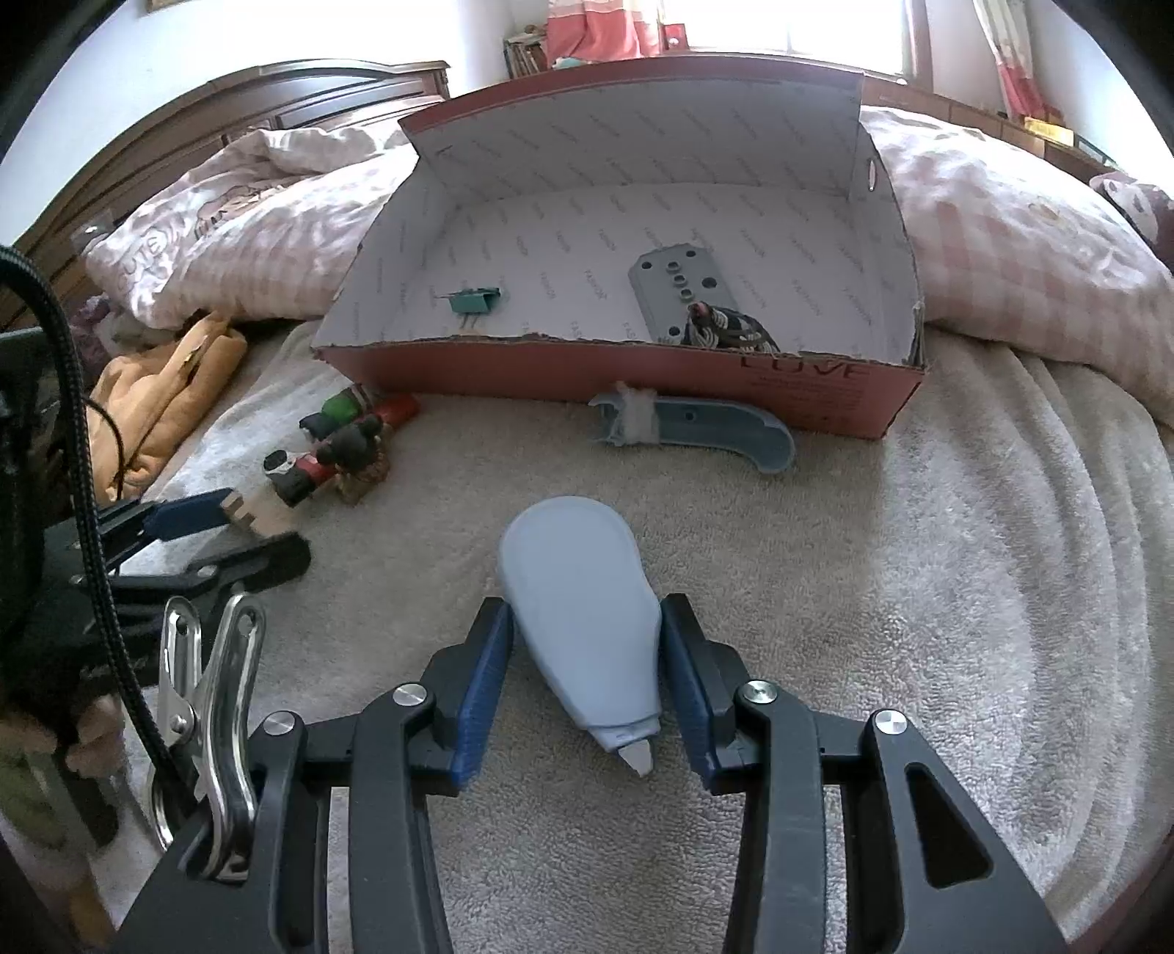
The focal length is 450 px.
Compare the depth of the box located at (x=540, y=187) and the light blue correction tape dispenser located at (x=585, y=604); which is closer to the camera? the light blue correction tape dispenser
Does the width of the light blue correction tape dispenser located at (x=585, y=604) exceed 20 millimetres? yes
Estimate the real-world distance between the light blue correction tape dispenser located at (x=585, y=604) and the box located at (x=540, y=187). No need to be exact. approximately 27 centimetres
